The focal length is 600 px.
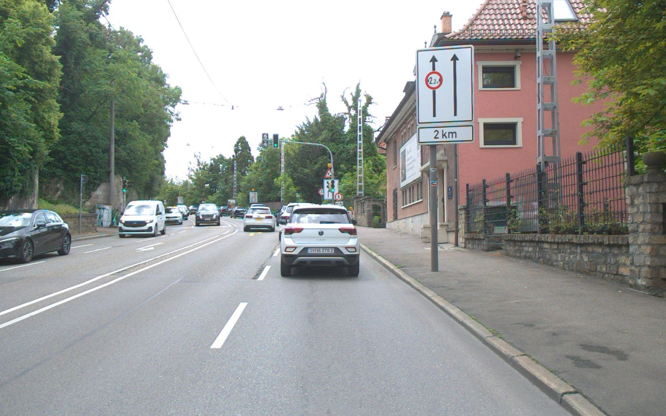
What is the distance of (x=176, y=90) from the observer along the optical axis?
64005 millimetres

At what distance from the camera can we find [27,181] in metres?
25.0

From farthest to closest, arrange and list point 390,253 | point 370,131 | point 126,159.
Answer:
point 370,131 → point 126,159 → point 390,253

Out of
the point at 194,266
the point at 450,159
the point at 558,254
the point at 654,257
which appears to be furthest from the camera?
the point at 450,159

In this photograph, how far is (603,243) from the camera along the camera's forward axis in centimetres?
1069

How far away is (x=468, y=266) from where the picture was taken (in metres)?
13.8

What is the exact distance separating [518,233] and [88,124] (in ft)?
122

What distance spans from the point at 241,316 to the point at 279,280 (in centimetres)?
424

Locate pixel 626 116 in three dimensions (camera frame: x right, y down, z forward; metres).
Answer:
(4.98, -1.48, 10.11)

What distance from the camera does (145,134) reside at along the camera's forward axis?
164 feet

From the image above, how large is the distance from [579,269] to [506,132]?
42.7 feet

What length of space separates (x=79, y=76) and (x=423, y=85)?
121 feet

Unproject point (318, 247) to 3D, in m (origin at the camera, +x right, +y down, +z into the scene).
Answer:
(-0.29, 0.77, 12.39)

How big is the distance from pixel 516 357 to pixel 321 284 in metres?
6.32

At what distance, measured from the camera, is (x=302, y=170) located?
55024mm

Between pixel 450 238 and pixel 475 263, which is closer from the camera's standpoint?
pixel 475 263

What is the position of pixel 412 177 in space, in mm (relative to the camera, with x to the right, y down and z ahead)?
(3880, -1404, 29048)

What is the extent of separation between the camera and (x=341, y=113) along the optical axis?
5787 cm

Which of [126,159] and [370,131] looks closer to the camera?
[126,159]

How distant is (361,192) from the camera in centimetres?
4455

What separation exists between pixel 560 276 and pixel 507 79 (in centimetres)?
1296

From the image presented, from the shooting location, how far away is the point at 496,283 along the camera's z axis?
10740 mm

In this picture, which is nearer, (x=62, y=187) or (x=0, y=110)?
(x=0, y=110)
